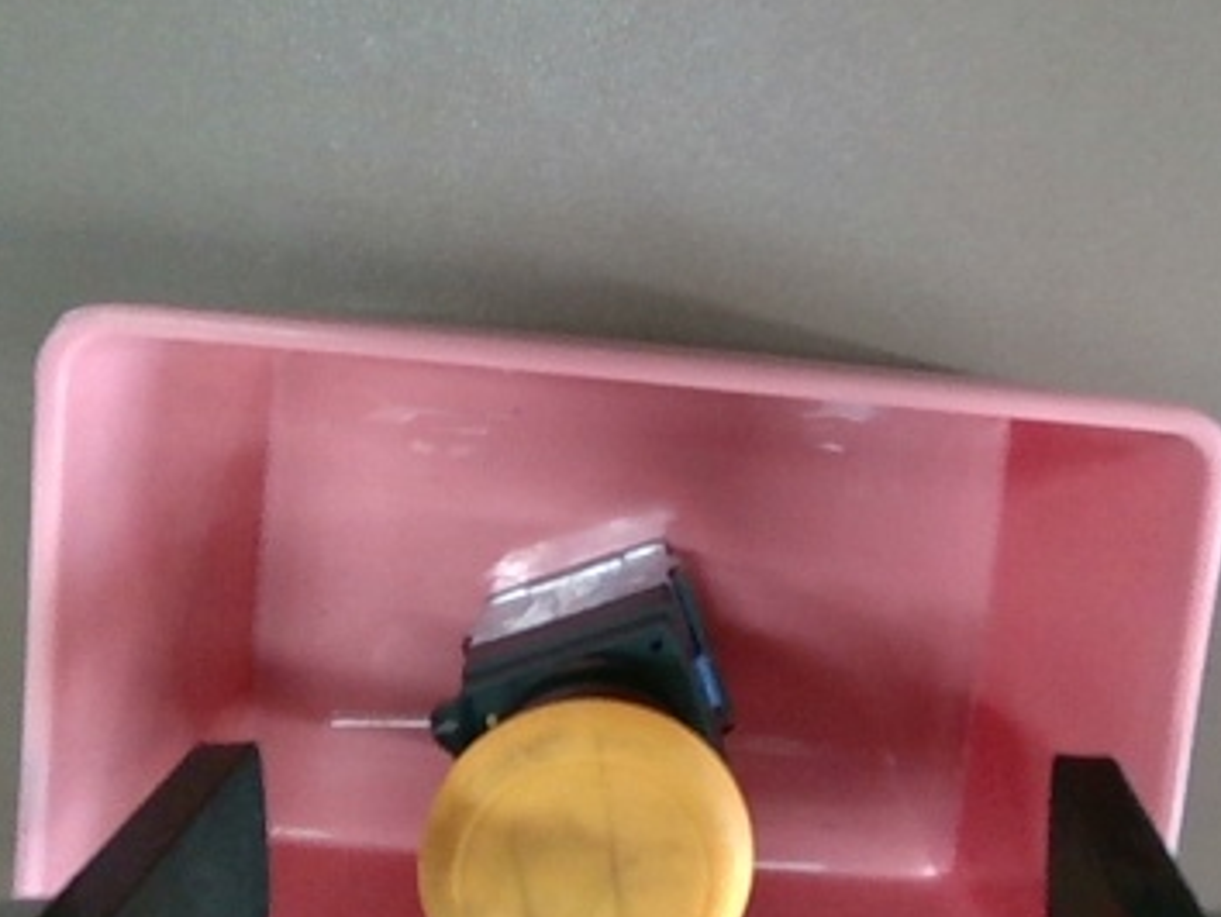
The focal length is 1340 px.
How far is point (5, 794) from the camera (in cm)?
22.5
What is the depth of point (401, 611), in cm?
22.7
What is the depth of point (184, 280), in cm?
22.0
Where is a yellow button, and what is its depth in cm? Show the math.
Pixel: (591, 849)
Endpoints: (422, 861), (750, 861)
Apparent size = 750 - 422 = 328 px
Physical size: about 3.7 cm
Distance = focal length * physical size / apparent size = 1340 * 3.7 / 328 = 15.1 cm
